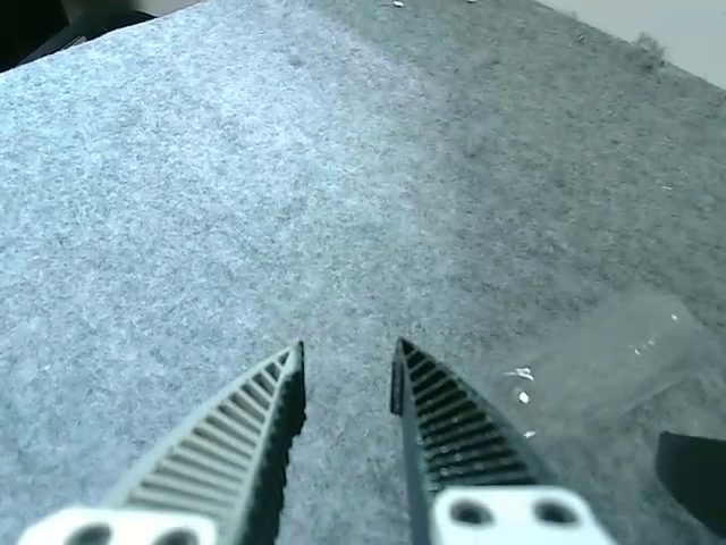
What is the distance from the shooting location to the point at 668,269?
277mm

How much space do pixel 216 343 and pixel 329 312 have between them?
5.5 cm

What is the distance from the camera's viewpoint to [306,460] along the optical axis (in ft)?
0.685

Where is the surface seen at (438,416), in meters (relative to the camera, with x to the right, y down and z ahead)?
(0.016, 0.029, 0.104)

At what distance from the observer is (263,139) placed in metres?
0.326

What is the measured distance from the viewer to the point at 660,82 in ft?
1.269

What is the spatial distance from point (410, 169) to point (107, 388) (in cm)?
20.3

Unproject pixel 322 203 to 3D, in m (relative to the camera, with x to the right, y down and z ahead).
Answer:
(-0.022, -0.040, 0.294)

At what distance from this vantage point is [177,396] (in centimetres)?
22.2

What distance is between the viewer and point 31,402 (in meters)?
0.218

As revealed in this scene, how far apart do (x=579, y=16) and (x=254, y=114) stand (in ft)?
0.979

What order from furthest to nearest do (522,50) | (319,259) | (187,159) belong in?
(522,50) > (187,159) > (319,259)

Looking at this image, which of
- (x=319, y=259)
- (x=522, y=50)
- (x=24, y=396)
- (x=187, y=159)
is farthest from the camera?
(x=522, y=50)

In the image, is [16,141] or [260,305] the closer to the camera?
[260,305]

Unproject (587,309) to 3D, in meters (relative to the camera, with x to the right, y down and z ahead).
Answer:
(0.114, 0.018, 0.259)

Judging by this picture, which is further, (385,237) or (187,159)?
(187,159)

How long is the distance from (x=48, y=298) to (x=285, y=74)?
219mm

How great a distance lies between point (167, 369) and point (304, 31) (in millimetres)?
296

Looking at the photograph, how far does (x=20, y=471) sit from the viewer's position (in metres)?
0.201

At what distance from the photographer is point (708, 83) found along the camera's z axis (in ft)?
1.276

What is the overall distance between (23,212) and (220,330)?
0.139 meters

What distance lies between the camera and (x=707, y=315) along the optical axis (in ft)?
0.856

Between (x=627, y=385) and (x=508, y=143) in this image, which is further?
(x=508, y=143)
